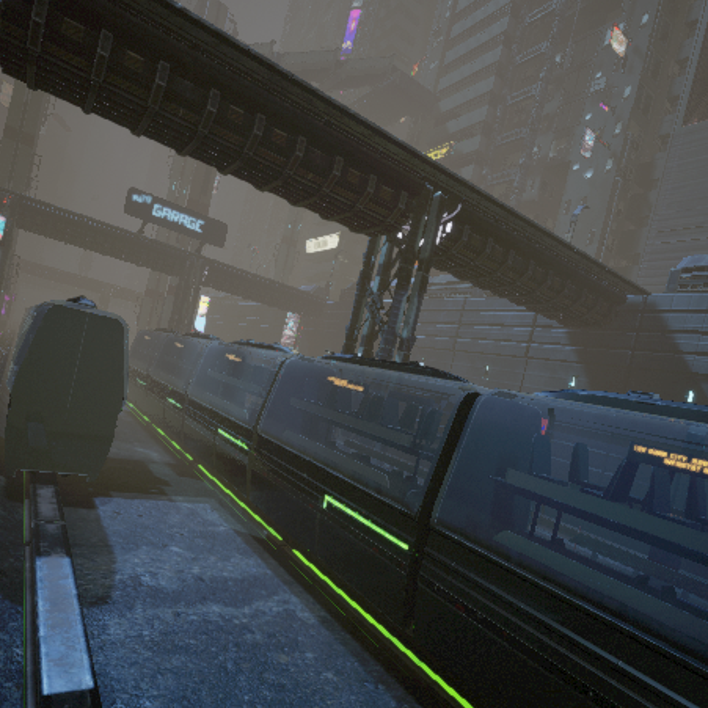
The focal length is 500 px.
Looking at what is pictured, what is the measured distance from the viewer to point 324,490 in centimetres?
1219

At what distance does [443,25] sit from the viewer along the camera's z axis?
214 feet

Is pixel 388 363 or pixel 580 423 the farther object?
pixel 580 423

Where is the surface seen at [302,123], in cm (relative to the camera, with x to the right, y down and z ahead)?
(-152, -664, 1533)

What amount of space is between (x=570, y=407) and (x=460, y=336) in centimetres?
971

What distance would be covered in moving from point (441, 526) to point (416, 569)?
103 cm

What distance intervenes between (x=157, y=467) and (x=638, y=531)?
64.9 feet

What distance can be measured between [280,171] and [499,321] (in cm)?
1986

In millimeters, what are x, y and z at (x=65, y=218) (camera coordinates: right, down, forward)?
(-21307, -9765, 37930)

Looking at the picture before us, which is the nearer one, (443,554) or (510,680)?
(510,680)

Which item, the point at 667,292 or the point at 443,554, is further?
the point at 667,292

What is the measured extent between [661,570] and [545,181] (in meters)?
47.6

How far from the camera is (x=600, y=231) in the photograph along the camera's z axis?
42.1 m

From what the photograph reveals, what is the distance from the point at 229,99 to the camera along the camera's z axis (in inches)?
572

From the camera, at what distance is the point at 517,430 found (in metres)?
10.0

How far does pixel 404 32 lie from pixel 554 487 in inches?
3363

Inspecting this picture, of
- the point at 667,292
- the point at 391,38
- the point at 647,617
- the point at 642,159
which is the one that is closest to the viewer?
the point at 647,617

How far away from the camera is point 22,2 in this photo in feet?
38.5

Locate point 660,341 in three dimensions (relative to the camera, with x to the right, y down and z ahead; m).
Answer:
(14.26, -0.48, 23.67)

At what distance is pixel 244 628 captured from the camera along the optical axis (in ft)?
32.9

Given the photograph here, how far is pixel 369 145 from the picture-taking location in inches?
670

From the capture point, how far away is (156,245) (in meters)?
43.3

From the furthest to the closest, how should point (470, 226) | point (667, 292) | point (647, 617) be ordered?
point (667, 292) → point (470, 226) → point (647, 617)
